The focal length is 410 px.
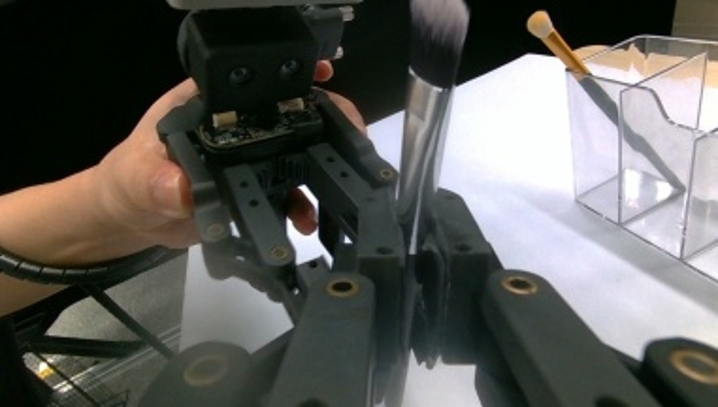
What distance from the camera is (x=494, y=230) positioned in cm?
29.4

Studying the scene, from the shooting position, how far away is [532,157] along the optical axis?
1.154 feet

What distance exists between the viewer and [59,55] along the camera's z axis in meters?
0.828

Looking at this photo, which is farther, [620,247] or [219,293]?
[219,293]

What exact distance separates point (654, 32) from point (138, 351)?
6.169 ft

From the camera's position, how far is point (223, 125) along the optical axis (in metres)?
0.166

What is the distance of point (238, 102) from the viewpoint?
6.61 inches

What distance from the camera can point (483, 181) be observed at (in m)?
0.347

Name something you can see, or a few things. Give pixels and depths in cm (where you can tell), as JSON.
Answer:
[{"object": "makeup brush", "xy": [426, 132]}, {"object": "orange-handled brush", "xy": [564, 48], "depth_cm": 23.1}]

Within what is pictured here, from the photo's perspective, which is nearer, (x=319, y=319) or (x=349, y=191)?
(x=319, y=319)

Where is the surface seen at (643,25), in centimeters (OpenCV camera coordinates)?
(76.8, -48.1, 106.3)

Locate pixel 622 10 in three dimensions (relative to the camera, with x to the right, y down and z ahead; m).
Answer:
(0.681, -0.499, 1.018)

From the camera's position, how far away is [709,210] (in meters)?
0.190

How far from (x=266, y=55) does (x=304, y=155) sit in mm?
42

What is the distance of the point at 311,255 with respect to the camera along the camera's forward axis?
34.1 cm

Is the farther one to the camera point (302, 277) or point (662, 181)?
point (662, 181)

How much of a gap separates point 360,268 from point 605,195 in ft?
0.781
